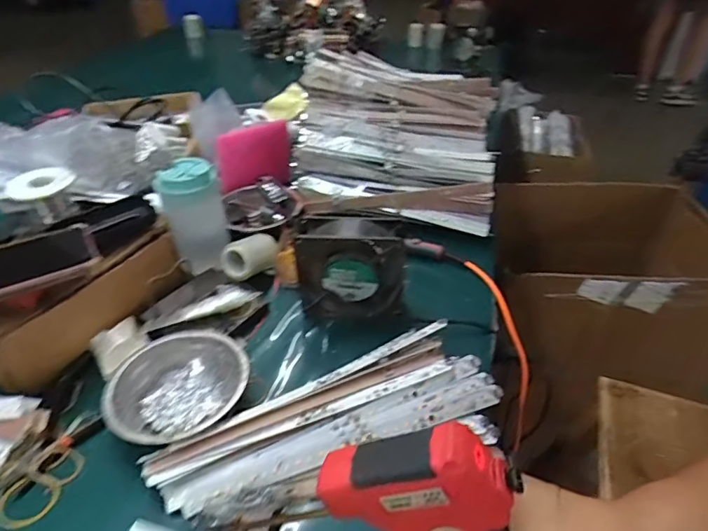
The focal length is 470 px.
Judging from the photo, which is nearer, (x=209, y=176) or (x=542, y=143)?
(x=209, y=176)

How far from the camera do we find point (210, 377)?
0.50 m

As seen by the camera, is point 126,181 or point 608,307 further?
point 608,307

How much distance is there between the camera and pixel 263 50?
5.052 ft

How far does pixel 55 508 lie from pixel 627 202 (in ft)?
4.22

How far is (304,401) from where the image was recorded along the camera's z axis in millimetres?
436

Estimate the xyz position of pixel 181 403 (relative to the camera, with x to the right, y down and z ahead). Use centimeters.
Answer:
(-16.9, 13.5, 46.3)

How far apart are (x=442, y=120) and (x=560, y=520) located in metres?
0.62

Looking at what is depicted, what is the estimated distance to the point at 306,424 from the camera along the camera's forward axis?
0.42 metres

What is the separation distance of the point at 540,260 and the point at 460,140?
0.76 m

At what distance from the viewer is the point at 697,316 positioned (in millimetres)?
960

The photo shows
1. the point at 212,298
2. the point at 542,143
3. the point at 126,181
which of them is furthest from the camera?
the point at 542,143

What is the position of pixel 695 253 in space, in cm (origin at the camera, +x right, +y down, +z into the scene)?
(94.2, -3.2, 130.0)

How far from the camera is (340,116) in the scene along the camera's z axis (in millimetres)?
766

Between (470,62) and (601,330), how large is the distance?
92.5cm

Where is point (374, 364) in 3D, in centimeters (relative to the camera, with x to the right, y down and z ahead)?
(2.0, 9.7, 46.2)

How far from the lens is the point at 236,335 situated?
0.54 meters

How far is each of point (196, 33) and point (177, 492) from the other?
1766mm

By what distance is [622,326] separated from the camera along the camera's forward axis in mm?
983

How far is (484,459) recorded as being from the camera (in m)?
0.22

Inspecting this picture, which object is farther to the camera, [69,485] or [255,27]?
[255,27]

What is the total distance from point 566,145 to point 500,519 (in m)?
1.74

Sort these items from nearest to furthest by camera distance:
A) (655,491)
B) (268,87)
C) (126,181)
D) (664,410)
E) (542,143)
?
(655,491), (126,181), (664,410), (268,87), (542,143)
